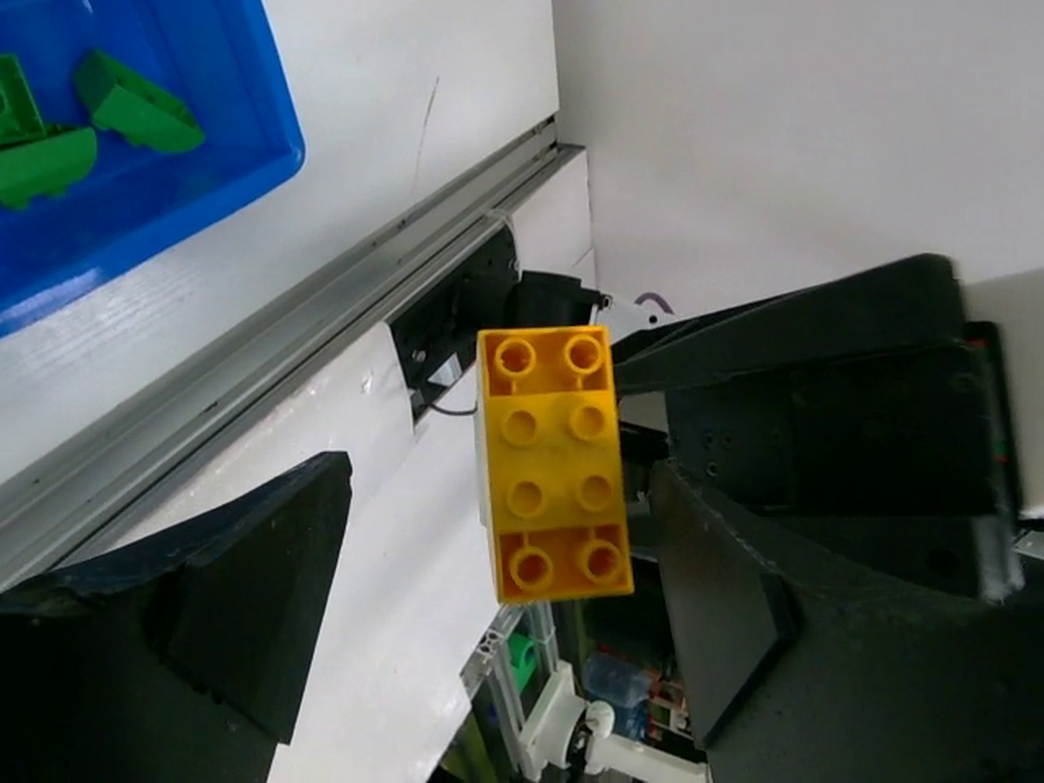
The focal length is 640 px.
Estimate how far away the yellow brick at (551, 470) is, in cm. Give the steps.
Real span ≈ 6.2 cm
Opposite edges: (538, 329), (563, 597)
Span in the image = √((563 − 538)² + (597 − 329)²) = 269 px
Depth = focal length × real span / span in the image = 640 × 6.2 / 269 = 14.8 cm
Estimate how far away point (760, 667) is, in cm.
7.9
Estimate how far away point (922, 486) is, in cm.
16.0
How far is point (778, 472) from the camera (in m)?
0.192
